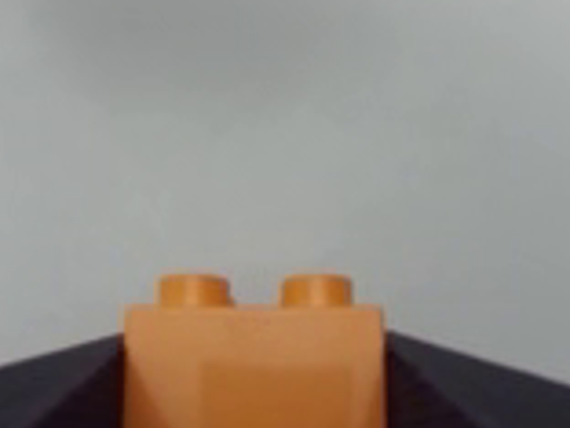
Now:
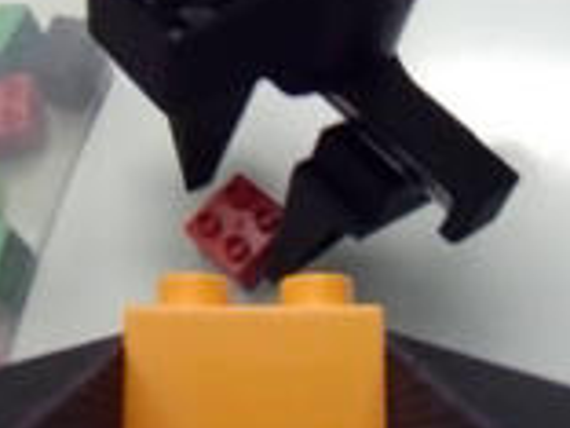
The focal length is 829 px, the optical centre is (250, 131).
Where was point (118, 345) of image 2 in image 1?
on the gripper
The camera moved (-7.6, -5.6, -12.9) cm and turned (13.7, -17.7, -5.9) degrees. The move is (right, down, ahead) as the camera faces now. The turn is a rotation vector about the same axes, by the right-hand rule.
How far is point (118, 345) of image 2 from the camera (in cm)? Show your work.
Same point in image 1: it moves with the camera, so can't triangulate
Depth ≈ 9.4 cm
